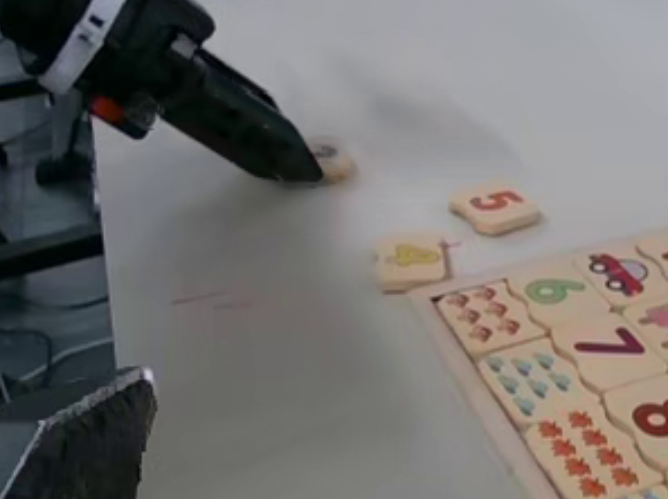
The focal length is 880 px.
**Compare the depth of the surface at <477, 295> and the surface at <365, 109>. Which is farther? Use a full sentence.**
Comparing the surface at <477, 295> with the surface at <365, 109>, the object at greater depth is the surface at <365, 109>.

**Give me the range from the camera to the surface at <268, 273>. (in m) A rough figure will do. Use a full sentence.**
Along the camera's viewing axis, the surface at <268, 273> is 0.36 m out.

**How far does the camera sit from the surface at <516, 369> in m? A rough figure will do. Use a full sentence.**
From the viewpoint of this photo, the surface at <516, 369> is 0.28 m away.

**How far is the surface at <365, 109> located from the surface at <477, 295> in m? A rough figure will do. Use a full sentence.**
The segment joining the surface at <365, 109> and the surface at <477, 295> has a length of 0.19 m.

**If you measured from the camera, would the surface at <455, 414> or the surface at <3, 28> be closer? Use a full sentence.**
Depth-wise, of the surface at <455, 414> and the surface at <3, 28>, the nearer is the surface at <455, 414>.

